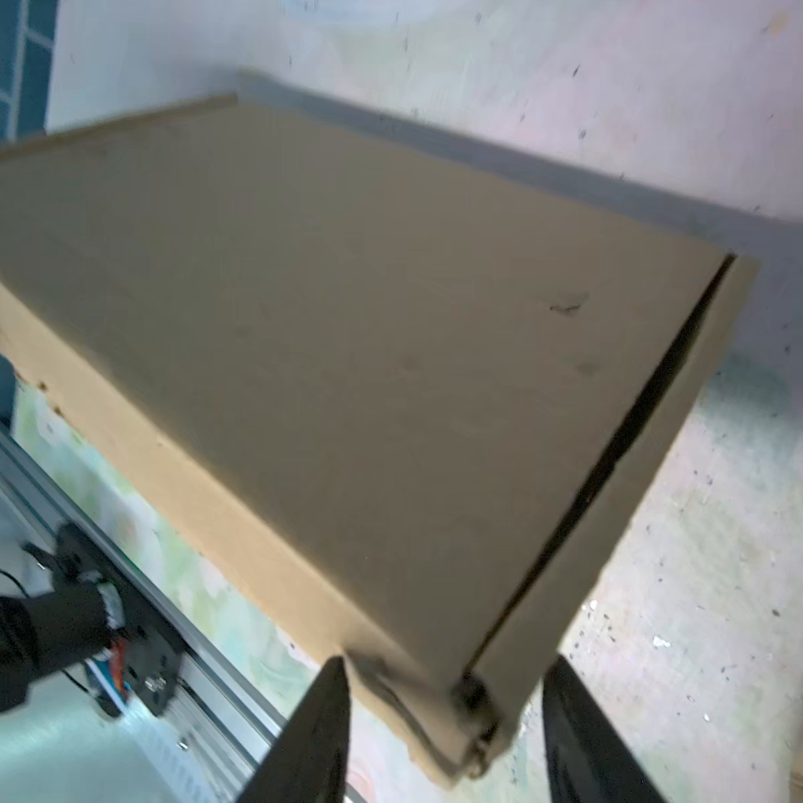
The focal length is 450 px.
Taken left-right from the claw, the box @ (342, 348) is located 0.023 m to the left.
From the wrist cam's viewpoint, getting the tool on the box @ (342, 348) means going up.
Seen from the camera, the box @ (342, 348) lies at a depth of 0.116 m.
